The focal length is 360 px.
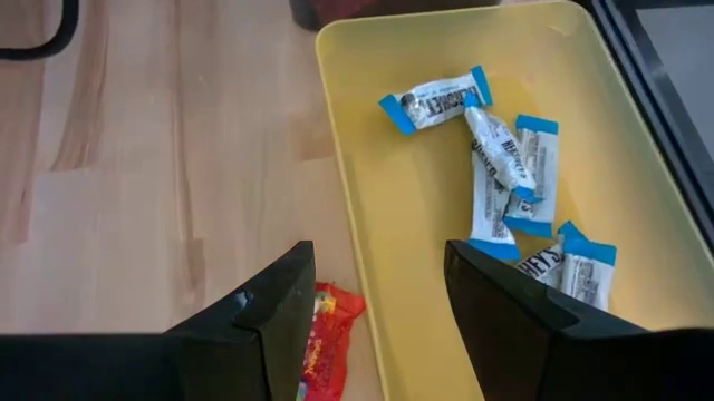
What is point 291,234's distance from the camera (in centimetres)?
24.5

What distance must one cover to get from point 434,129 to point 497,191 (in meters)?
0.07

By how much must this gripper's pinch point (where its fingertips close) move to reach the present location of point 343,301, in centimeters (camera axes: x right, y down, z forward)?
(-1.8, 4.5, 11.4)

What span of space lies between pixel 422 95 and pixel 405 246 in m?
0.11

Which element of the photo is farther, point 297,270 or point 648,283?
point 648,283

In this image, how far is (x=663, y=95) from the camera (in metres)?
0.29

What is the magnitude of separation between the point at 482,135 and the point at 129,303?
0.26 meters

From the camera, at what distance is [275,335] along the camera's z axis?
6.6 cm

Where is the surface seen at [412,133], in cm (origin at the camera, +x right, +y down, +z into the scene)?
(4.4, -5.0, 27.7)

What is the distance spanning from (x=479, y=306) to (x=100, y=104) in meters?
0.30

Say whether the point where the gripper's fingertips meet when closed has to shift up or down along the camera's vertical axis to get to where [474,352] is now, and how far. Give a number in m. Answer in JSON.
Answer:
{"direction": "down", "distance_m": 0.019}

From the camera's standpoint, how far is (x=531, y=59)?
0.28 meters

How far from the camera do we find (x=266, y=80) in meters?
0.28

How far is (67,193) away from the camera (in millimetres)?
243

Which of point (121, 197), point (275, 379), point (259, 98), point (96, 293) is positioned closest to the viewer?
point (275, 379)

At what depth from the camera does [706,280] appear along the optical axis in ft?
0.63

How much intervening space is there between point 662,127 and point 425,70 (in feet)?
0.62

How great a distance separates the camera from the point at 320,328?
0.21 m

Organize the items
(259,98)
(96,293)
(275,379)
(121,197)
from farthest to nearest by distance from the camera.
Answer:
(259,98)
(121,197)
(96,293)
(275,379)

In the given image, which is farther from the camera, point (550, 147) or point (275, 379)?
point (550, 147)

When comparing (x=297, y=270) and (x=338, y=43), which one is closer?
(x=297, y=270)

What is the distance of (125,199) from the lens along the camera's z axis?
24.5cm

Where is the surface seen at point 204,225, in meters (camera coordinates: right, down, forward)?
(-0.100, 0.018, 0.243)

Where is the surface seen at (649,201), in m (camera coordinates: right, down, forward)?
(0.180, 0.002, 0.219)

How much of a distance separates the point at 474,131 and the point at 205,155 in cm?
19.2

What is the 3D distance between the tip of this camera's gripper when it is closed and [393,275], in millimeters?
137

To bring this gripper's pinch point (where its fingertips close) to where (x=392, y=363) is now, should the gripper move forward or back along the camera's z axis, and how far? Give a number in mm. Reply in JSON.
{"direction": "forward", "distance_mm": 114}
